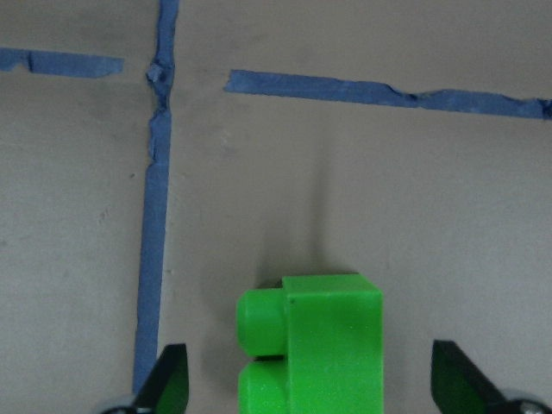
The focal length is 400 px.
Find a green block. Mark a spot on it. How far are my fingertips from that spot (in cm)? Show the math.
Where the fingertips would meet: pixel (307, 351), depth ≈ 16.0 cm
Green block: pixel (319, 323), depth ≈ 15.4 cm
Ahead = object depth - fingertip depth = 15.4 - 16.0 = -0.6 cm
Right of the fingertips ≈ 0.4 cm
Down from the fingertips ≈ -1.3 cm
Distance = √(ahead² + right² + down²) = √((-0.6)² + 0.4² + (-1.3)²) = 1.5 cm
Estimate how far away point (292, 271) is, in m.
0.187
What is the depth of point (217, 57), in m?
0.179
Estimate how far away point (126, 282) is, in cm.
18.3
